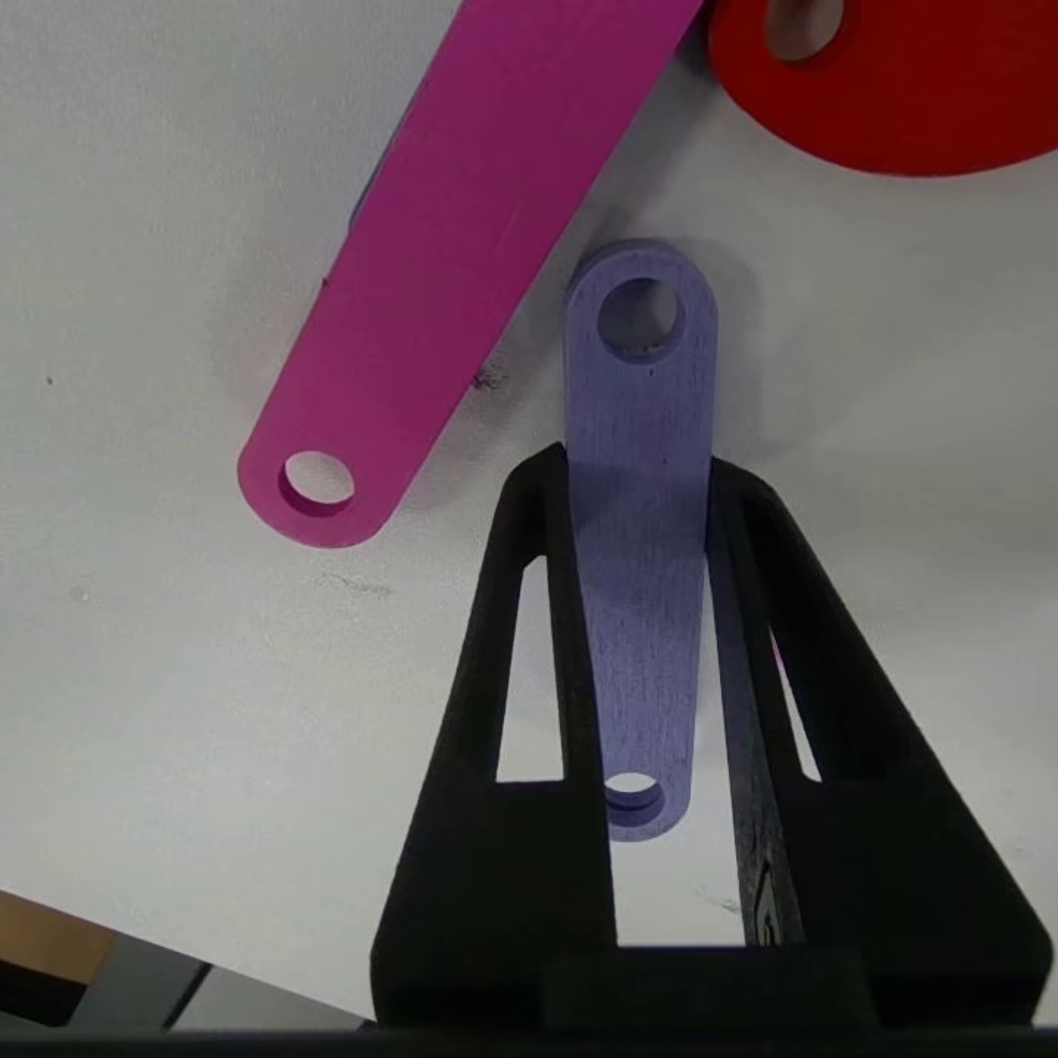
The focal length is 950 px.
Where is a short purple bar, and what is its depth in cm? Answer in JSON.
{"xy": [637, 366], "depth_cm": 11.2}
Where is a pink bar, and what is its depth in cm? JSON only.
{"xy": [463, 249], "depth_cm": 10.2}
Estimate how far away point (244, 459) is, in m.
0.117
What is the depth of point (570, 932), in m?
0.067
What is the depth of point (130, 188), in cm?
11.2
